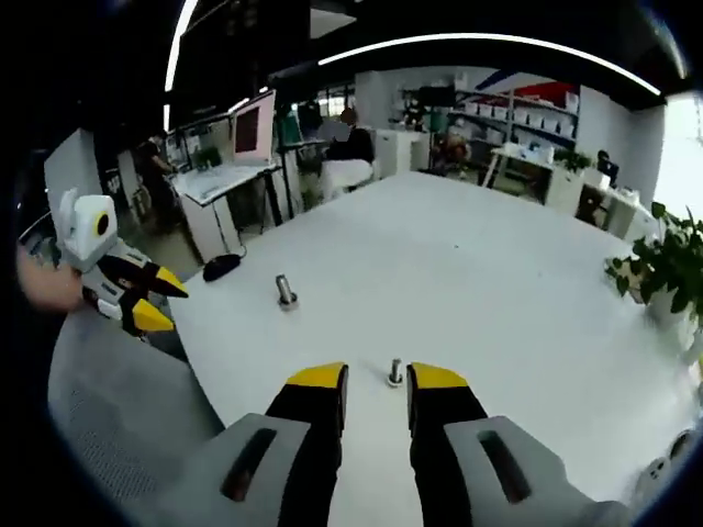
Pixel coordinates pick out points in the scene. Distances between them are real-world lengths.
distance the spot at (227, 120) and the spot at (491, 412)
Just about 242.8 in.
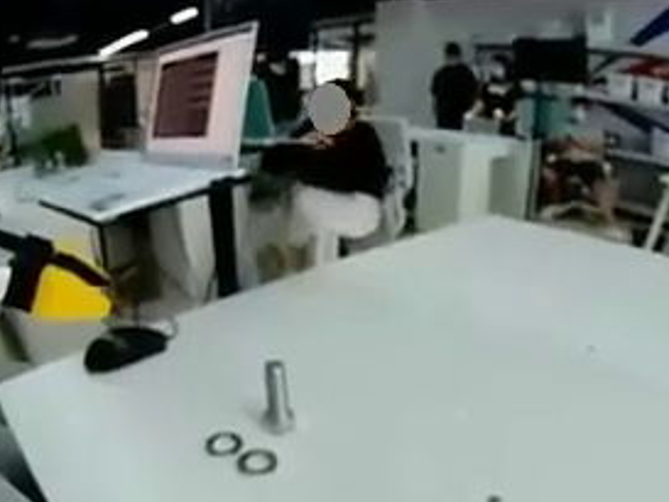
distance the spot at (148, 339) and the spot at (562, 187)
Just about 171.2 in.
